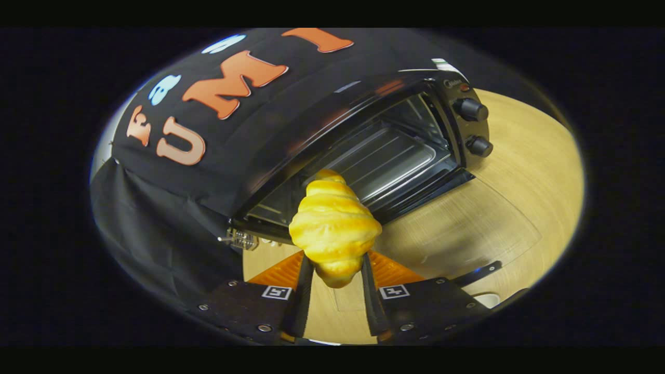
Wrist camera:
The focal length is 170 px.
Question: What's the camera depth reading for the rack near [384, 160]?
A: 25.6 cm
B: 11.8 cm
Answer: A

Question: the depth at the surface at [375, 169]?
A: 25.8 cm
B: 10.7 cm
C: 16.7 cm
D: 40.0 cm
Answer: A

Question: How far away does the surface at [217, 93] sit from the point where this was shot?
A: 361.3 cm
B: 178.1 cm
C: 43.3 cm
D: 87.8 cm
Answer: C

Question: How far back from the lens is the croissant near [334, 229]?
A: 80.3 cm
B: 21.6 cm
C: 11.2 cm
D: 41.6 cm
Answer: C

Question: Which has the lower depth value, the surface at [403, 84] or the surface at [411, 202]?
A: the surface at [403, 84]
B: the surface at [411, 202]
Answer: A

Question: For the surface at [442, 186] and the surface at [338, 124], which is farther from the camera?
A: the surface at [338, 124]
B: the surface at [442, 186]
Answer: B

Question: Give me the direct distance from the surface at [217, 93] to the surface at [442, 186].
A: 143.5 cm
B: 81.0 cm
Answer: B

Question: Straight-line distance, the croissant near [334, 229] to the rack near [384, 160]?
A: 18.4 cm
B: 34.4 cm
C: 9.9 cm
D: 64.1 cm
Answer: A

